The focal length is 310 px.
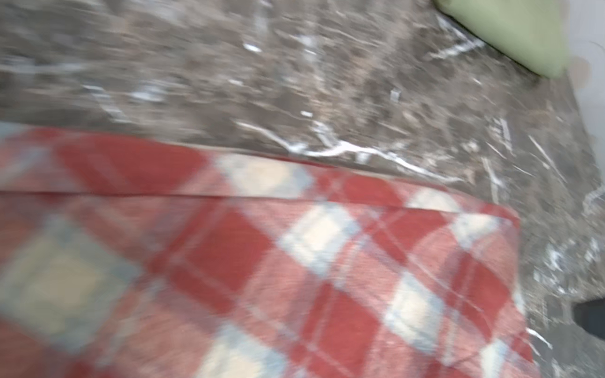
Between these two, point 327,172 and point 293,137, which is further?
point 293,137

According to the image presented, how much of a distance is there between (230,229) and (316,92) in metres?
0.13

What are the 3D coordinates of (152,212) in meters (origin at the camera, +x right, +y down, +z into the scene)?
(-0.078, 0.012, 0.162)

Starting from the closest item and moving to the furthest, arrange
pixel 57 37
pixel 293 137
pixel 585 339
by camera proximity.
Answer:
pixel 57 37
pixel 293 137
pixel 585 339

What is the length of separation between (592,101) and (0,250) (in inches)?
29.89

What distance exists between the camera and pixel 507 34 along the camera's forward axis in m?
0.39

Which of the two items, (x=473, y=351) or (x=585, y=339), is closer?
(x=473, y=351)

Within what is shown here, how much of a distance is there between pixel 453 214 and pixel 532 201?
0.18m

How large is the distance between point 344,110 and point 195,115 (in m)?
0.12

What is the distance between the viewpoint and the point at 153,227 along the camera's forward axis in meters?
0.16

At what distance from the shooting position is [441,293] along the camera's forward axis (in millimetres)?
238

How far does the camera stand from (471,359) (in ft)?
0.75

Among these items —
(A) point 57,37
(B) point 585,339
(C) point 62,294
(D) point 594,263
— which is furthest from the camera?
(D) point 594,263

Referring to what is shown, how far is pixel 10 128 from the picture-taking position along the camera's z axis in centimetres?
14.5

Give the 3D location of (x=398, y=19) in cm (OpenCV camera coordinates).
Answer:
(9.4, -15.4, 32.9)

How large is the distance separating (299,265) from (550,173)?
0.38 m

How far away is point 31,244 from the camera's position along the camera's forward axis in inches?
5.41

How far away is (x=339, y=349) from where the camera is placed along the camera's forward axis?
0.19 m

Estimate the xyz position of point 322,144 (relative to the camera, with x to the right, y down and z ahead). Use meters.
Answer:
(0.015, -0.030, 0.241)

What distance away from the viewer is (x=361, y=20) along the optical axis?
0.990 feet

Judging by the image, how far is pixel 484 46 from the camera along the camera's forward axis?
1.316 ft

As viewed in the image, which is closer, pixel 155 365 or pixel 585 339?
pixel 155 365

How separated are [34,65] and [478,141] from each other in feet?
1.22
